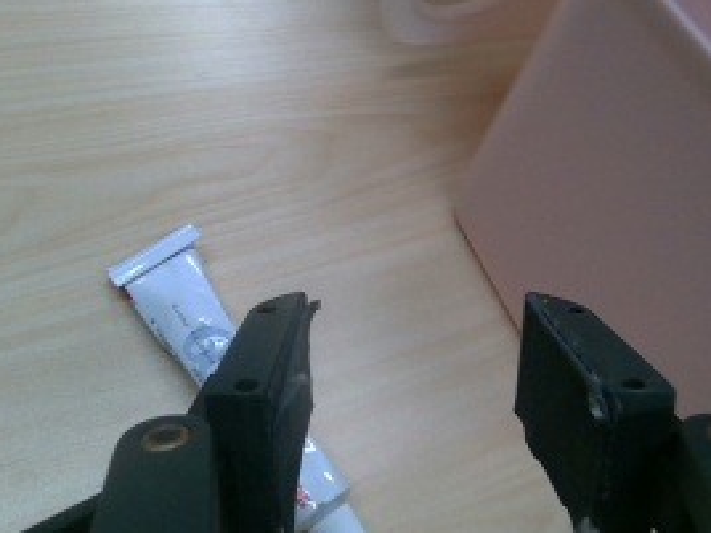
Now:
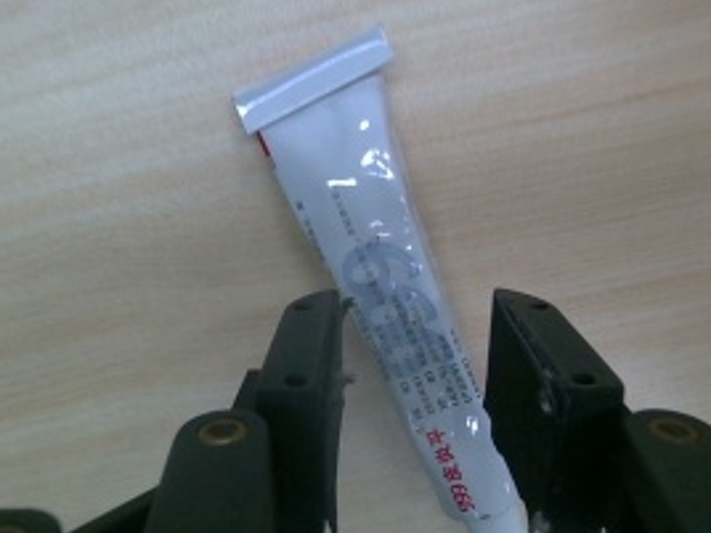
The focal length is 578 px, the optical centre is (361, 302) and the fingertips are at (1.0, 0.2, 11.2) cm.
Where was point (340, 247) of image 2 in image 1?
[181, 334]
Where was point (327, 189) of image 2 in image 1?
[169, 305]
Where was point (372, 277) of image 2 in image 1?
[203, 348]
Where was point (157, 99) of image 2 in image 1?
[57, 284]
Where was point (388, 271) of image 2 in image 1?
[213, 343]
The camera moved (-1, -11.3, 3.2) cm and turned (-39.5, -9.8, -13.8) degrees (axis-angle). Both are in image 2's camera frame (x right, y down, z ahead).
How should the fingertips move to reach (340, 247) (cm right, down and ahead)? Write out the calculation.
In image 1: (181, 334)
Lens distortion: small
Without the rotation = (181, 334) rotated by (39.5, 9.8, 13.8) degrees = (310, -158)
Disparity in y = -158 - 247 = -405 px
Pixels from centre = -158 - 302 = -460 px
Depth = (focal length * move down - pixels from centre * move ahead) / disparity = (578 * (-11.3) - (-460) * 3.2) / (-405) = (-6531.4 - (-1472)) / (-405) = -5059.4 / (-405) = 12.5 cm
Right of the camera = (x - centre x) * depth / focal length = (340 - 361) * 12.5 / 578 = -0.5 cm
Down from the camera = (y - centre y) * depth / focal length = (247 - 302) * 12.5 / 578 = -1.2 cm
From the fingertips = (right, down, depth) - fingertips = (-0.5, -1.2, 12.5) - (1.0, 0.2, 11.2) = (-1.5, -1.4, 1.3) cm
Between the fingers? no
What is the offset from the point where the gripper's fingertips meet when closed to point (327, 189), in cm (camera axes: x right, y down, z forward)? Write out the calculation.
In image 1: (169, 305)
Lens distortion: small
Without the rotation = (169, 305) rotated by (39.5, 9.8, 13.8) degrees = (299, -207)
Disparity in y = -207 - 189 = -396 px
Pixels from centre = -207 - 302 = -509 px
Depth = (focal length * move down - pixels from centre * move ahead) / disparity = (578 * (-11.3) - (-509) * 3.2) / (-396) = (-6531.4 - (-1628.8)) / (-396) = -4902.6 / (-396) = 12.4 cm
Right of the camera = (x - centre x) * depth / focal length = (327 - 361) * 12.4 / 578 = -0.7 cm
Down from the camera = (y - centre y) * depth / focal length = (189 - 302) * 12.4 / 578 = -2.4 cm
From the fingertips = (right, down, depth) - fingertips = (-0.7, -2.4, 12.4) - (1.0, 0.2, 11.2) = (-1.7, -2.6, 1.2) cm
Between the fingers? no
